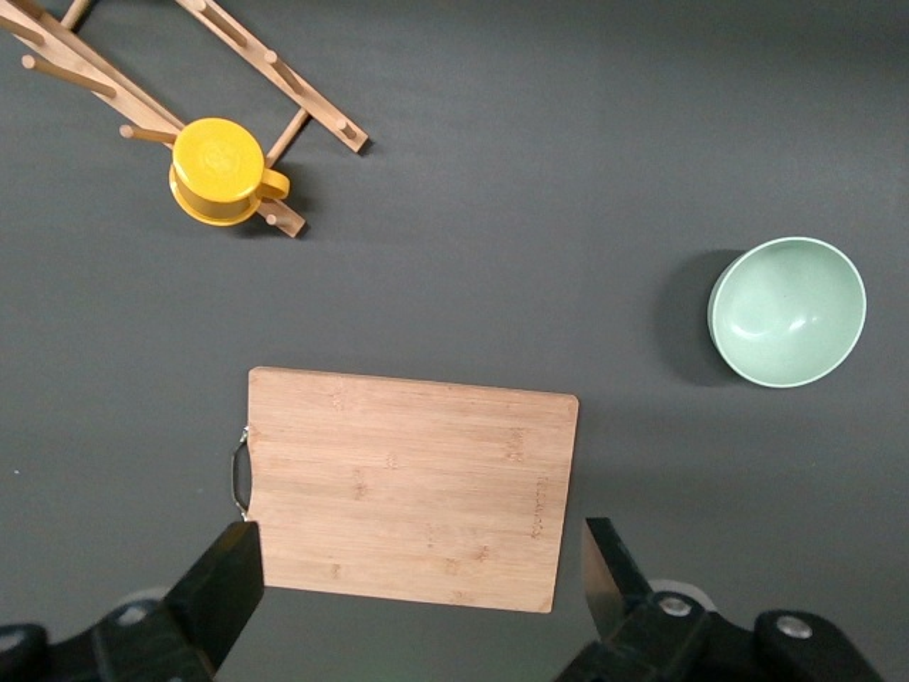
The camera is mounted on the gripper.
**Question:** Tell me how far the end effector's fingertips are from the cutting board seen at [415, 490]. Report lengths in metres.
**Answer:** 0.414 m.

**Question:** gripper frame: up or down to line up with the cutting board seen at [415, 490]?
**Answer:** Down.

